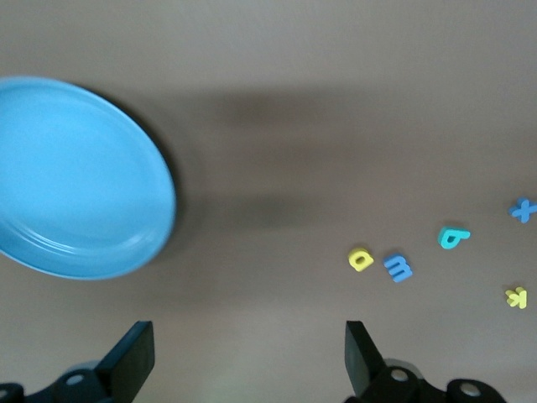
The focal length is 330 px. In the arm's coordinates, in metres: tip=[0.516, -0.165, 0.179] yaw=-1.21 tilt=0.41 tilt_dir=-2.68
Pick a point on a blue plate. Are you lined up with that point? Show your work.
Blue plate: at (88, 195)
Where the gripper would land: (250, 179)
Gap right in the picture: about -0.161 m
Gap up in the picture: about -0.007 m
Picture right, in the arm's axes = (cos(yaw), sin(yaw)) = (cos(-1.21), sin(-1.21)) = (0.353, -0.936)
Picture up, in the arm's axes = (-sin(yaw), cos(yaw)) = (0.936, 0.353)
Move = gap right * picture right + gap up * picture up = -0.161 * (0.353, -0.936) + (-0.007) * (0.936, 0.353) = (-0.063, 0.148) m
Target = tip + move = (0.516, -0.165) + (-0.063, 0.148) = (0.453, -0.017) m
Length of the move = sqrt((-0.063)^2 + 0.148^2) = 0.161 m
Lined up (within 0.02 m)? 0.161 >= 0.02, so no
